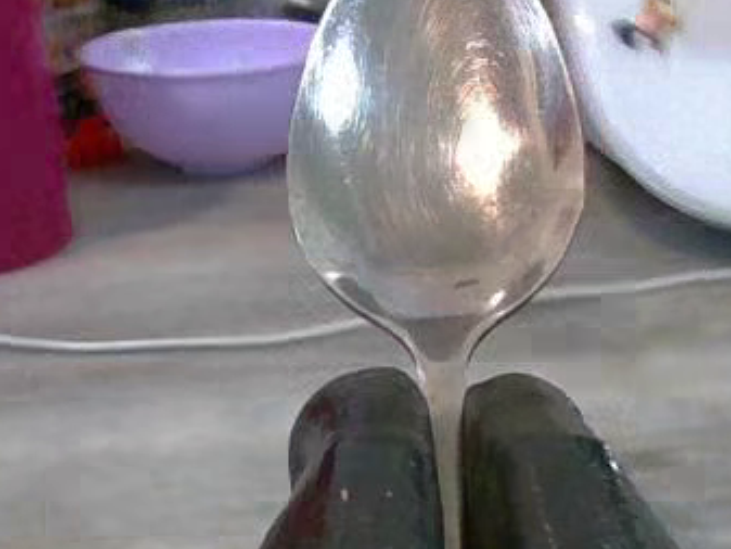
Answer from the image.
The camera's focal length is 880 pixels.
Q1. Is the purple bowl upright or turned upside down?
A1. The purple bowl is upright, with its open side facing up.

Q2. If I'm looking through this camera, how far away is the point at (621, 424), in centimetres? No need to be exact. Say it as you would aloud.
A2. Twenty-seven centimetres.

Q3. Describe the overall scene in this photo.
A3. Two dark gripper fingers hold a shiny metal utensil upright in front of a greyish surface. Behind it are a light purple bowl, a dark pink object at the left edge and part of a white rounded item at the right. A thin white cord-like line runs across the surface.

Q4. How far does the camera sit from the spoon located at (437, 122), in centimetres? No need to be exact. Say it as you would aloud.
A4. Twelve centimetres.

Q5. Please compute the straight-line distance between the point at (263, 287) and the spoon located at (437, 122). In centimetres, please. No need to be exact. Say it as you would aloud.
A5. Twenty-four centimetres.

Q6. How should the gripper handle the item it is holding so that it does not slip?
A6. Keep a firm, steady pinch on its narrow neck and move it slowly so the smooth metal doesn't twist or slide.

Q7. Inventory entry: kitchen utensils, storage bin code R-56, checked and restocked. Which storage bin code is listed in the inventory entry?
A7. R-56

Q8. what depth is the point at (352, 226) at
In centimetres, please. No need to be exact. Say it as you would aloud.
A8. Twelve centimetres.

